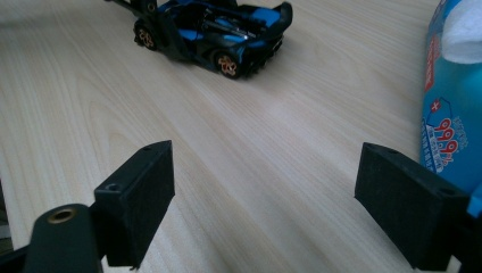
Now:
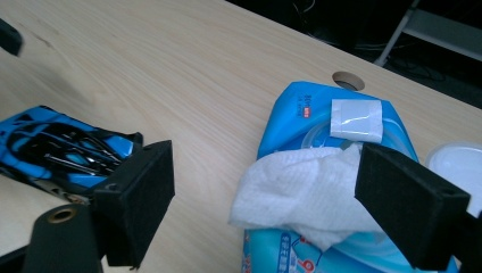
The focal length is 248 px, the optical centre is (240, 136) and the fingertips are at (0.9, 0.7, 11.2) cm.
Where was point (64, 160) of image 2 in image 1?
[215, 25]
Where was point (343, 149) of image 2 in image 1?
out of view
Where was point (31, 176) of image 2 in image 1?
[187, 40]
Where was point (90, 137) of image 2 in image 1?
[236, 8]
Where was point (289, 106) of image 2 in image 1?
out of view
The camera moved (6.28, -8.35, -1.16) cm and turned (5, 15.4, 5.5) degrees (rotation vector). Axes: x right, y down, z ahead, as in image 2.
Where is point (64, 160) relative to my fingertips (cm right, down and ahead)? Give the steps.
Match in image 1: (215, 25)
Lens distortion: small
With the camera's turn undone = (215, 25) rotated by (-5, -15.4, -5.5) degrees = (136, 50)
Parallax in y = 50 - 160 = -110 px
Pixels from centre = 50 - 136 = -86 px
Depth = (focal length * move down - pixels from centre * move ahead) / parallax = (248 * (-8.35) - (-86) * (-1.16)) / (-110) = (-2070.8 - 99.76) / (-110) = -2170.56 / (-110) = 19.7 cm
Right of the camera: about -14.2 cm
Down from the camera: about 2.0 cm
From the fingertips = (right, down, depth) - fingertips = (-14.2, 2.0, 19.7) - (0.9, 0.7, 11.2) = (-15.1, 1.3, 8.5) cm
Between the fingers? no
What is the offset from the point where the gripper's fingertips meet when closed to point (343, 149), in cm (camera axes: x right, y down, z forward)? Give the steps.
Match in image 1: out of view, so can't triangulate
Depth: about 18.0 cm
Right of the camera = (x - centre x) * depth / focal length = (343 - 240) * 18.0 / 248 = 7.5 cm
Down from the camera = (y - centre y) * depth / focal length = (149 - 136) * 18.0 / 248 = 0.9 cm
From the fingertips = (right, down, depth) - fingertips = (7.5, 0.9, 18.0) - (0.9, 0.7, 11.2) = (6.6, 0.2, 6.8) cm
Between the fingers? no
